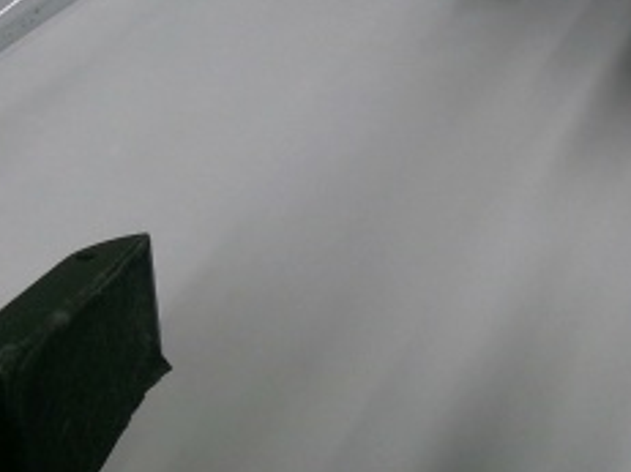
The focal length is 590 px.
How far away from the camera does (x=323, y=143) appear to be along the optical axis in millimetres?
190

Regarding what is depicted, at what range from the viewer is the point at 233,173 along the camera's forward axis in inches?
7.26

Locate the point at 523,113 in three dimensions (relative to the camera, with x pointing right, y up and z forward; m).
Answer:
(0.071, 0.042, 0.195)

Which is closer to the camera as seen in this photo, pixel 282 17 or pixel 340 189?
pixel 340 189

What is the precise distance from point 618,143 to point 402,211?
0.078m

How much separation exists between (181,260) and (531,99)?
0.127m

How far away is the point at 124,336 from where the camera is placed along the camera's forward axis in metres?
0.084

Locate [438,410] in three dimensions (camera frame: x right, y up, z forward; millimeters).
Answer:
(31, -44, 148)

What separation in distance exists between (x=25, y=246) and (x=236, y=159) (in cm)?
6.5

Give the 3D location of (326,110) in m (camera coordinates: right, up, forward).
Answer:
(0.004, 0.042, 0.196)

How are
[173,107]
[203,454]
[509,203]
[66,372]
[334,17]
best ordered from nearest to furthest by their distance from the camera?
1. [66,372]
2. [203,454]
3. [509,203]
4. [173,107]
5. [334,17]

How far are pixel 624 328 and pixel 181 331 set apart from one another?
120 mm

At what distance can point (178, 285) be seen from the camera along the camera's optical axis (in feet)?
0.546

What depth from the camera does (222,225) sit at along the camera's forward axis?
0.176 meters

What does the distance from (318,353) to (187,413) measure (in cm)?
3.6

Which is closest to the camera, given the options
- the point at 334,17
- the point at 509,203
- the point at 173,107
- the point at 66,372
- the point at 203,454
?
the point at 66,372

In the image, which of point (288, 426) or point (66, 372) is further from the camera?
point (288, 426)

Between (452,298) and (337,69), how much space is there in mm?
92

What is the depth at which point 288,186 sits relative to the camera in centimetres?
18.2

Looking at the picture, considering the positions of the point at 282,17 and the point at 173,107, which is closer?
the point at 173,107

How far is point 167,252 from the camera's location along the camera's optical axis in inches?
6.76

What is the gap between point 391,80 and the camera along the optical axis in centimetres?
20.2

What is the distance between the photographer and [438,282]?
0.542ft
